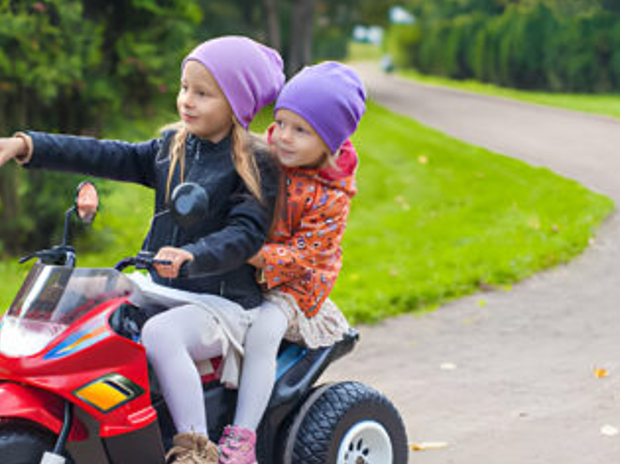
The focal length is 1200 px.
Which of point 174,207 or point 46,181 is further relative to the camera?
point 46,181

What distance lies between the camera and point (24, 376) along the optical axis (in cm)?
349

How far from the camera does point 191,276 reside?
3.62 meters

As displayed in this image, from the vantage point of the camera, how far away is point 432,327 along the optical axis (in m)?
7.53

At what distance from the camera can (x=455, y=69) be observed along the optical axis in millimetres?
10667

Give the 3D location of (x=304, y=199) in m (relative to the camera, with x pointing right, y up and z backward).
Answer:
(-0.02, 0.11, -3.97)

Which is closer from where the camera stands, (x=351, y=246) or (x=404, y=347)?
(x=404, y=347)

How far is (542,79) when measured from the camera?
688 cm

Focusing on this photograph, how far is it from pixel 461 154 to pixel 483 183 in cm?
118

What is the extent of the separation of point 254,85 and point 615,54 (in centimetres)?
246

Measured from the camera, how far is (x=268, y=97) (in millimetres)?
3963

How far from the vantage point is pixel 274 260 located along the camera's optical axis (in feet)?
12.8

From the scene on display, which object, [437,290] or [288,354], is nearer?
[288,354]

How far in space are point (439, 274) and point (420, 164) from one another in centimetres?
632

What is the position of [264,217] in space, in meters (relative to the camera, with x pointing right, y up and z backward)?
(-0.14, 0.05, -3.81)

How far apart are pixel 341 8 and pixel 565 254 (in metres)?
21.6

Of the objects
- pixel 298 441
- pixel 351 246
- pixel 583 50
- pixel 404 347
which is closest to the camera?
pixel 298 441

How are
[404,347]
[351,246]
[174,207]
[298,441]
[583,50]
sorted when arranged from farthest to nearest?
1. [351,246]
2. [404,347]
3. [583,50]
4. [298,441]
5. [174,207]

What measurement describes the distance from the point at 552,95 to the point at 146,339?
390 cm

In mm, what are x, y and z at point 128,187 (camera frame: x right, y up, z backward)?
(-1741, 425, -11537)

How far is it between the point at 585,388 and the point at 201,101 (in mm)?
3179

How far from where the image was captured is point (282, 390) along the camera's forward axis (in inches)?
160

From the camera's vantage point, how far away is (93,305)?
3.60 meters
